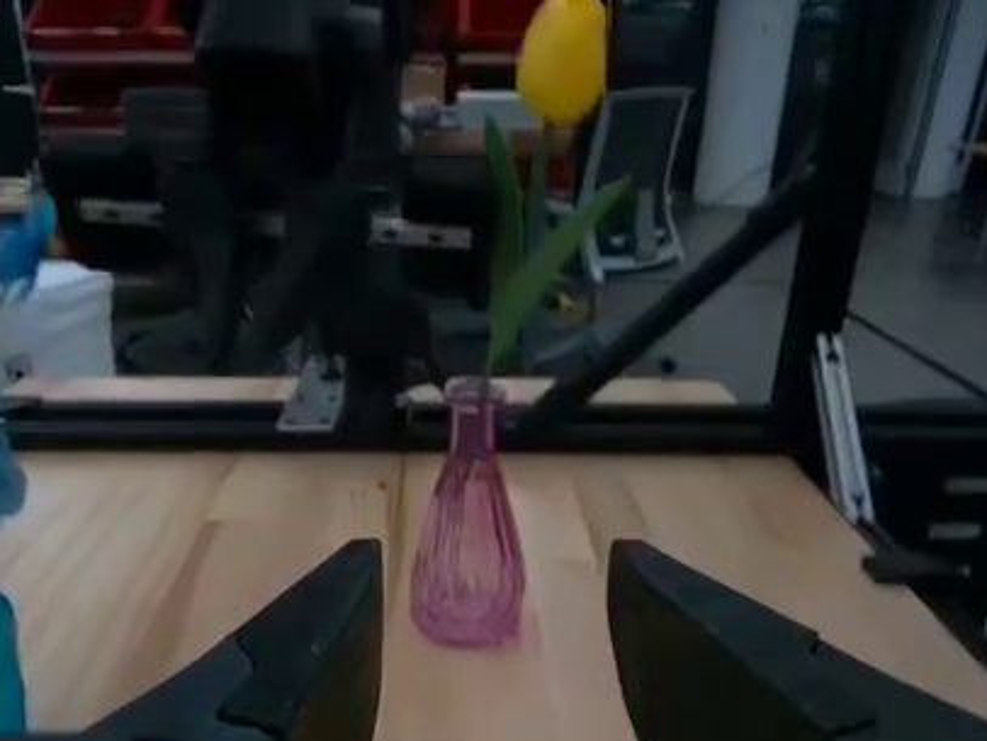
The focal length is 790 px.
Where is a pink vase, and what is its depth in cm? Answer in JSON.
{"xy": [467, 567], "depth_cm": 43.0}
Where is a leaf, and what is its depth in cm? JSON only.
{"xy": [516, 302], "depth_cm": 37.2}
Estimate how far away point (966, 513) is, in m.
0.679
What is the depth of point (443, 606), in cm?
44.0
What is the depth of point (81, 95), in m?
3.358
